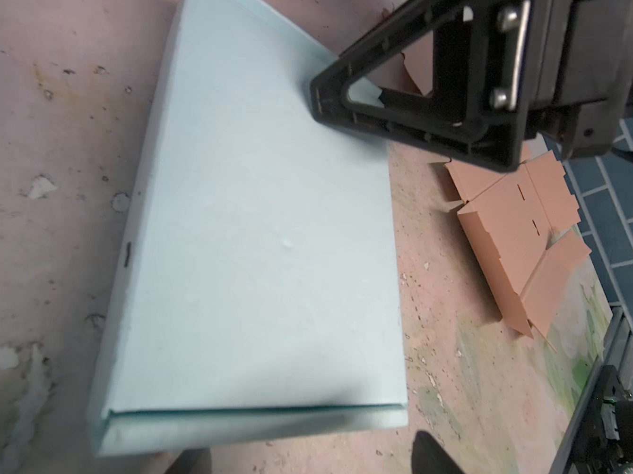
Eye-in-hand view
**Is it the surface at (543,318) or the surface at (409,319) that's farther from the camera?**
surface at (543,318)

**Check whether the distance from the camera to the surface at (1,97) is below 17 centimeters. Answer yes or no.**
yes

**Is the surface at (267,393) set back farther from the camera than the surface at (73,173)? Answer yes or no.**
no

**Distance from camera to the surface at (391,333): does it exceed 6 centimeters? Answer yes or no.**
yes

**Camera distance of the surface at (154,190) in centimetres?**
9.1

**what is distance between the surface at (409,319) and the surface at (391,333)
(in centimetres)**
8.4

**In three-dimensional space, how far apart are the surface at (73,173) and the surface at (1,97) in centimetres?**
3.1

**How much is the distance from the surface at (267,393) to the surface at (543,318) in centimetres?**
34.2

